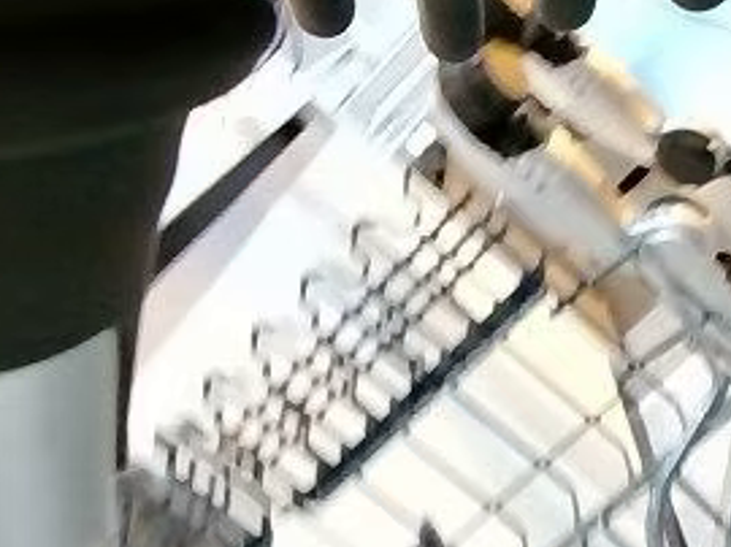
Query: Give me the range from the camera to the spot at x=69, y=14. I need it in millimetres.
Result: I'd say 67 mm.
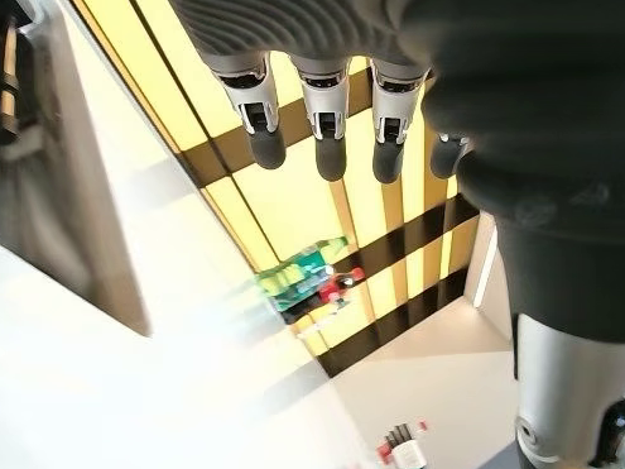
Query: Give me the range from the camera to the spot at x=494, y=188. I need it in millimetres.
Result: I'd say 68 mm.
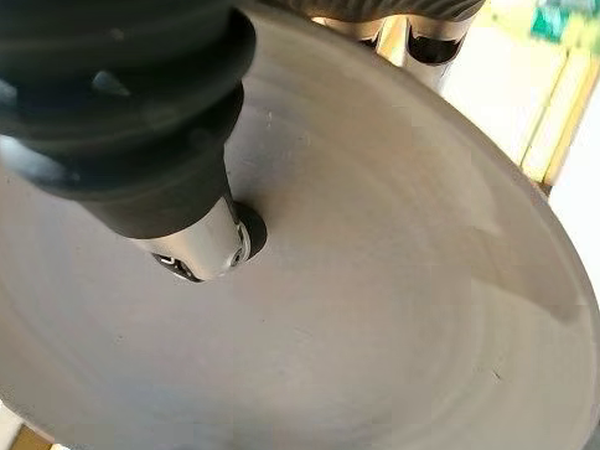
Query: Give me the range from the camera to the spot at x=350, y=308. I need it in millimetres.
Result: I'd say 143 mm.
